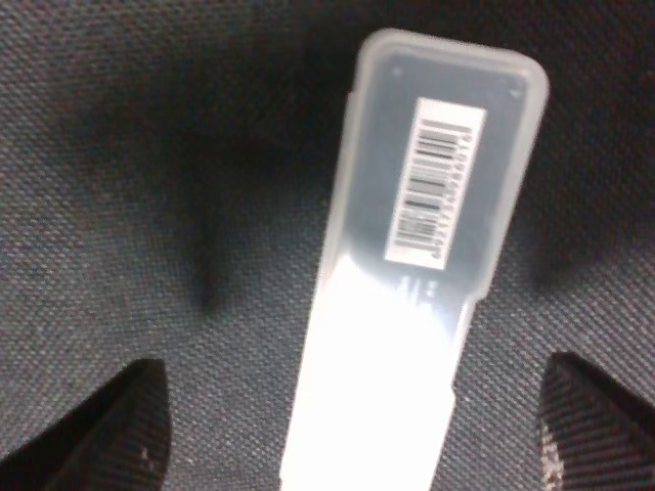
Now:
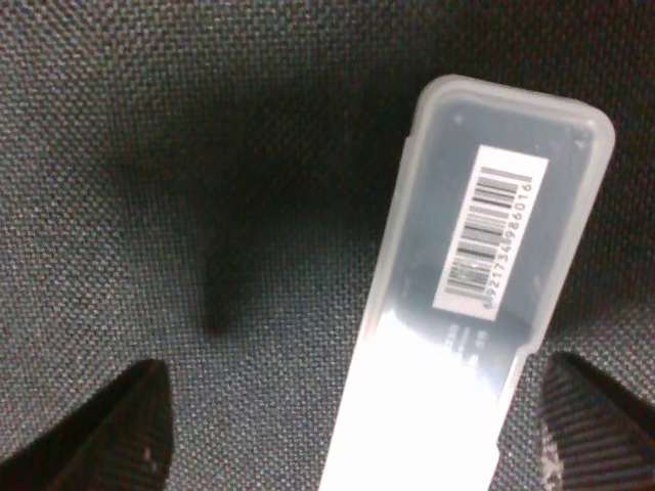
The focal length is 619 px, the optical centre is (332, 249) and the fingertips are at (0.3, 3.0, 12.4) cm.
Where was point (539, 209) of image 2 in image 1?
[480, 159]
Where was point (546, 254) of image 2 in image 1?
[488, 203]
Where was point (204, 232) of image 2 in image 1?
[155, 197]
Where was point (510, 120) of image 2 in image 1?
[447, 71]
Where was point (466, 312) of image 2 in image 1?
[416, 263]
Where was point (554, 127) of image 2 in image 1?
[489, 77]
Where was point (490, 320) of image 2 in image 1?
[440, 270]
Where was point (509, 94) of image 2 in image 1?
[444, 46]
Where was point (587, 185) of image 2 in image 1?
[524, 133]
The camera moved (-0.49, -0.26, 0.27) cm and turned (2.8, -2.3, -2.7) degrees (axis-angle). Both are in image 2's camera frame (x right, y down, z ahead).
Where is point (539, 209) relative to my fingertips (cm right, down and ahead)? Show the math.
In image 1: (480, 159)
Lens distortion: small
Corrected for the turn = (480, 159) rotated by (-2.8, 2.3, 2.7) degrees = (509, 197)
Parallax in x = 509 - 539 = -30 px
Pixels from centre = 509 - 332 = 177 px
Depth = (focal length × move right - pixels from centre × move ahead) / parallax = (619 × (-0.49) - 177 × 0.27) / (-30) = (-303.31 - 47.79) / (-30) = -351.1 / (-30) = 11.7 cm
Right of the camera = (x - centre x) × depth / focal length = (539 - 332) × 11.7 / 619 = 3.9 cm
Down from the camera = (y - centre y) × depth / focal length = (209 - 249) × 11.7 / 619 = -0.8 cm
Offset = (right, down, depth) - fingertips = (3.9, -0.8, 11.7) - (0.3, 3.0, 12.4) = (3.6, -3.8, -0.7) cm
Is that point where the fingertips would close? no
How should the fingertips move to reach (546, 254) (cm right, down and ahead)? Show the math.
In image 1: (488, 203)
Lens distortion: small
Corrected for the turn = (488, 203) rotated by (-2.8, 2.3, 2.7) degrees = (516, 241)
Parallax in x = 516 - 546 = -30 px
Pixels from centre = 516 - 332 = 184 px
Depth = (focal length × move right - pixels from centre × move ahead) / parallax = (619 × (-0.49) - 184 × 0.27) / (-30) = (-303.31 - 49.68) / (-30) = -352.99 / (-30) = 11.8 cm
Right of the camera = (x - centre x) × depth / focal length = (546 - 332) × 11.8 / 619 = 4.1 cm
Down from the camera = (y - centre y) × depth / focal length = (254 - 249) × 11.8 / 619 = 0.1 cm
Offset = (right, down, depth) - fingertips = (4.1, 0.1, 11.8) - (0.3, 3.0, 12.4) = (3.8, -2.9, -0.6) cm
Is that point where the fingertips would close? no
